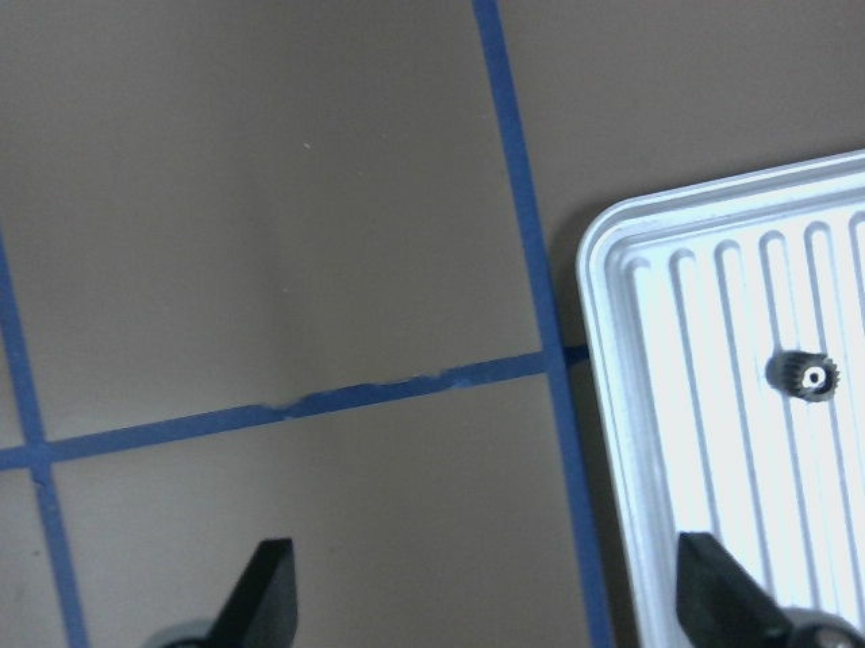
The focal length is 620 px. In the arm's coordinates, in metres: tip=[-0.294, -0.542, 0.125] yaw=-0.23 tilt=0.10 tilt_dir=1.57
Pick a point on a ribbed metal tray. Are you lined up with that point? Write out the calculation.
Ribbed metal tray: at (707, 277)
Where the gripper would land: (470, 453)
Gap right in the image ~ 0.107 m
Gap up in the image ~ 0.078 m
Image right, in the arm's axes = (cos(yaw), sin(yaw)) = (cos(-0.23), sin(-0.23)) = (0.974, -0.228)
Image up, in the arm's axes = (-sin(yaw), cos(yaw)) = (0.228, 0.974)
Move = gap right * image right + gap up * image up = 0.107 * (0.974, -0.228) + 0.078 * (0.228, 0.974) = (0.122, 0.052) m
New position = tip + move = (-0.294, -0.542) + (0.122, 0.052) = (-0.172, -0.490) m
Distance to move = sqrt(0.122**2 + 0.052**2) = 0.133 m
Lined up (within 0.02 m)? 0.133 >= 0.02, so no
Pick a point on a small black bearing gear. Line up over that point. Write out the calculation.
Small black bearing gear: at (806, 377)
Where the gripper would land: (470, 453)
Gap right in the image ~ 0.146 m
Gap up in the image ~ 0.033 m
Image right, in the arm's axes = (cos(yaw), sin(yaw)) = (cos(-0.23), sin(-0.23)) = (0.974, -0.228)
Image up, in the arm's axes = (-sin(yaw), cos(yaw)) = (0.228, 0.974)
Move = gap right * image right + gap up * image up = 0.146 * (0.974, -0.228) + 0.033 * (0.228, 0.974) = (0.150, -0.001) m
New position = tip + move = (-0.294, -0.542) + (0.150, -0.001) = (-0.144, -0.543) m
Distance to move = sqrt(0.150**2 + (-0.001)**2) = 0.150 m
Lined up before moving (within 0.02 m)? 0.150 >= 0.02, so no
